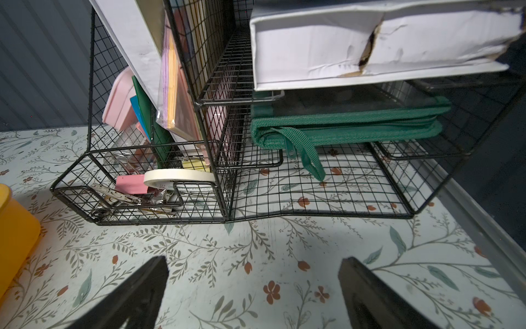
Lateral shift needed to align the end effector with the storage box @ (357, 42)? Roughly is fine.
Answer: Probably 7 centimetres to the right.
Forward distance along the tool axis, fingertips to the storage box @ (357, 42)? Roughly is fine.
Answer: About 8 centimetres along the axis.
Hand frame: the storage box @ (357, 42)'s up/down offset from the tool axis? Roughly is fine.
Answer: 10 centimetres up relative to the gripper axis.
